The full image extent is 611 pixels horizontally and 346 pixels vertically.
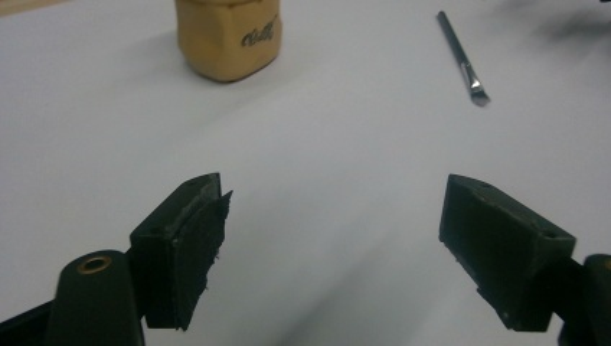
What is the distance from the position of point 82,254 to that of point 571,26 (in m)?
0.510

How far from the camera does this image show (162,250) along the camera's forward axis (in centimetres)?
6.5

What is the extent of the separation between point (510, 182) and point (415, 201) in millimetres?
73

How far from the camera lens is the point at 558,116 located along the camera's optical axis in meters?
0.259

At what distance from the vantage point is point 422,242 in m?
0.179

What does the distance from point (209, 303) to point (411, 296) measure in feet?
0.331

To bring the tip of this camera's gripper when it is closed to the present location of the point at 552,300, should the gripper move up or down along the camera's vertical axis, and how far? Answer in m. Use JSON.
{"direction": "down", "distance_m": 0.020}

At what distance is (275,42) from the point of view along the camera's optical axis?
0.255 metres

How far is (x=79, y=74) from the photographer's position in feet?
0.805

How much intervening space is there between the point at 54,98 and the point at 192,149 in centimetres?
11.7

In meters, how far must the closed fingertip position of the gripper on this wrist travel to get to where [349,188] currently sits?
0.087

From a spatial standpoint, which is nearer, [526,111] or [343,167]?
[343,167]

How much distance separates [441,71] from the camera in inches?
11.30

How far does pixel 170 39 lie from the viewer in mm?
283

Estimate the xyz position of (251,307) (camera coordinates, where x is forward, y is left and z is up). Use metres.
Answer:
(0.150, 0.026, -0.065)

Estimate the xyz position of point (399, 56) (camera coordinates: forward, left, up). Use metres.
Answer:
(0.297, -0.090, 0.111)

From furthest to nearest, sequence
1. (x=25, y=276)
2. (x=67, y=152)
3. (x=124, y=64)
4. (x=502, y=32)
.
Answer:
1. (x=502, y=32)
2. (x=124, y=64)
3. (x=67, y=152)
4. (x=25, y=276)

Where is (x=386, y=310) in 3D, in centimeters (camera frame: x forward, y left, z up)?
(15.4, -4.0, -6.8)

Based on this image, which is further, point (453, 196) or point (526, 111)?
point (526, 111)

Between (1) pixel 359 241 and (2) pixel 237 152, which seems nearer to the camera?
(1) pixel 359 241

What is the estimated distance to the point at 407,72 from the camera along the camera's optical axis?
0.281 metres

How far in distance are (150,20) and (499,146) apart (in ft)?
1.080

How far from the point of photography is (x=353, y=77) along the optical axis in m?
0.271

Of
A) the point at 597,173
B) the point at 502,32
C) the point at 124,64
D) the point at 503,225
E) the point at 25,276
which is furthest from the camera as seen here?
the point at 502,32

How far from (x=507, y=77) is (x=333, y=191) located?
0.219 m

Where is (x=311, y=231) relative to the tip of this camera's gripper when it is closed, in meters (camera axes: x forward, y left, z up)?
(0.065, 0.006, -0.026)

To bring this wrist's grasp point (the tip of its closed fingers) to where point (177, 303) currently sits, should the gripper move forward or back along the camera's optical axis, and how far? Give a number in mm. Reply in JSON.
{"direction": "back", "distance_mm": 46}
